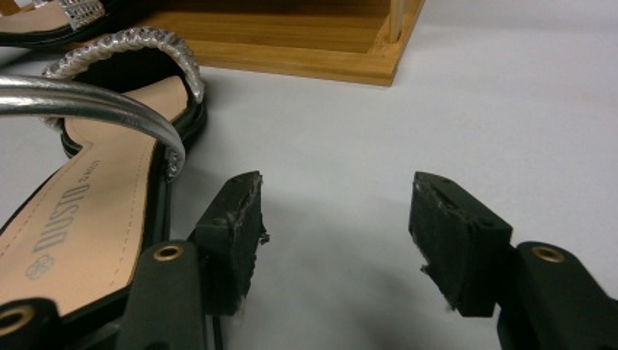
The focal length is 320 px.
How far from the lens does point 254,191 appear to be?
0.289 feet

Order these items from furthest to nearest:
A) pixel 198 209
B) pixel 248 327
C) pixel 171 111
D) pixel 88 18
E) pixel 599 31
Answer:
pixel 88 18 > pixel 599 31 > pixel 171 111 > pixel 198 209 > pixel 248 327

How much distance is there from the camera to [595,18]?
21.6cm

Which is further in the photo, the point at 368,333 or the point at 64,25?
the point at 64,25

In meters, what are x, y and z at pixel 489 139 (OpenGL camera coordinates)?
(0.091, 0.018, -0.159)

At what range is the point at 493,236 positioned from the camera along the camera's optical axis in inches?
2.60

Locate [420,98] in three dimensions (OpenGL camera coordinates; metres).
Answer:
(0.066, 0.045, -0.186)

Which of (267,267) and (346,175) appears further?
(346,175)

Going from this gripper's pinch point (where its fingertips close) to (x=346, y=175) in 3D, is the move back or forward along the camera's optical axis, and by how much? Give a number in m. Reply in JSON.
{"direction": "forward", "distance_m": 0.044}

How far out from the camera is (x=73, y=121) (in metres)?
0.19

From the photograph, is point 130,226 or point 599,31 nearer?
point 130,226

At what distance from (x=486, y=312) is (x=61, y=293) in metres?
0.10

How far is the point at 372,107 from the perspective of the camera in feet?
0.61

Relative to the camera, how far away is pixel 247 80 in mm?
224

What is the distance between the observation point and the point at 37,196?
0.370 ft

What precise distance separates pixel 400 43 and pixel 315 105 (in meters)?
0.07

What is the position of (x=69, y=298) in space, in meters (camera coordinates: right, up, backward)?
(-0.057, -0.030, -0.075)

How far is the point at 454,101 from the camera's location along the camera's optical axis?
0.18 meters

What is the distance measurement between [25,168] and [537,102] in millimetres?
304

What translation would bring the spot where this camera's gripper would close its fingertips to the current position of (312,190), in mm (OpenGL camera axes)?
(-7, -1, -41)

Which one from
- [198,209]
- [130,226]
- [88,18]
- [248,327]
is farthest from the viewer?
[88,18]

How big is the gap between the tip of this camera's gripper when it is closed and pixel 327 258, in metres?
0.03

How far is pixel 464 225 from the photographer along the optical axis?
0.07m

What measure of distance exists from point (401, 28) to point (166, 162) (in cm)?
17.7

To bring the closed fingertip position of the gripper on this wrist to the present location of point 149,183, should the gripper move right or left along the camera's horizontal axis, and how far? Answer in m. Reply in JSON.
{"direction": "left", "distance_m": 0.063}

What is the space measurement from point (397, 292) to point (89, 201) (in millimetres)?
110

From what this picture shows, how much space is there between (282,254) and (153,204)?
0.06m
